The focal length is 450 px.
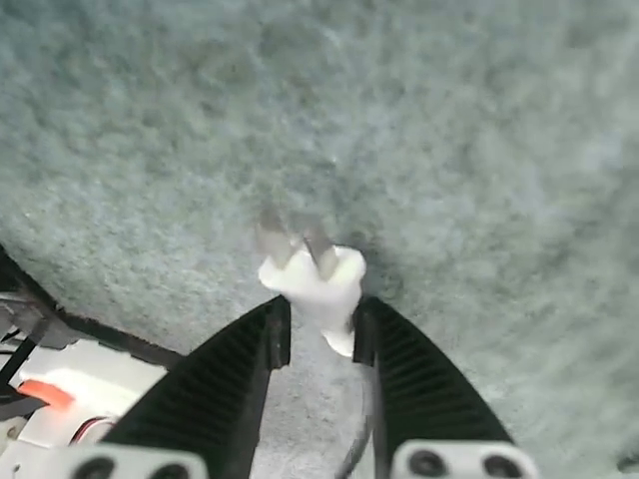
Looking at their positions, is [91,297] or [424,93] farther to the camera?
[91,297]

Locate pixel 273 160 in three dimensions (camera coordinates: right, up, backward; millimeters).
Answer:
(-12, 17, -96)

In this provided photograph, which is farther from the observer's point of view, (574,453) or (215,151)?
(574,453)

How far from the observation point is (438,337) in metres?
0.128

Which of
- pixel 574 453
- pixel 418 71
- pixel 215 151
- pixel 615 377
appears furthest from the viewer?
pixel 574 453

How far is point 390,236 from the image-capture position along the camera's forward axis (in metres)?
0.103

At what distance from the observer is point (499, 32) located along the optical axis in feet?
0.220

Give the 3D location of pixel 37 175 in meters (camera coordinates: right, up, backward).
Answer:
(-0.077, 0.017, -0.120)

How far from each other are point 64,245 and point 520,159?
135 millimetres

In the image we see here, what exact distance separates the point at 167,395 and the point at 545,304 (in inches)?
3.42

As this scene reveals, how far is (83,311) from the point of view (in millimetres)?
176

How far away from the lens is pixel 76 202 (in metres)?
0.125

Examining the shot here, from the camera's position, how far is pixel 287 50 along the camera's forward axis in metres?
0.077

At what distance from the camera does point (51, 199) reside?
12.7cm

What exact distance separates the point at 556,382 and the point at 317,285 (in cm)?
7.7

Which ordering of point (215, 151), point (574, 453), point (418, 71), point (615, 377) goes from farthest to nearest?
point (574, 453) → point (615, 377) → point (215, 151) → point (418, 71)

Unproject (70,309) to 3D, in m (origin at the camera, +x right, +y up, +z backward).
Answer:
(-0.101, -0.027, -0.177)

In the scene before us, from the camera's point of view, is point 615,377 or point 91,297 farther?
point 91,297

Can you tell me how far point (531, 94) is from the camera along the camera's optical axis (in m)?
0.072

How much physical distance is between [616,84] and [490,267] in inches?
1.82

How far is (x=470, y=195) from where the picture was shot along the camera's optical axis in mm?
89

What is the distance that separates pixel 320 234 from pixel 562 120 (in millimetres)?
55

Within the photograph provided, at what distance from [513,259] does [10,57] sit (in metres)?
0.115
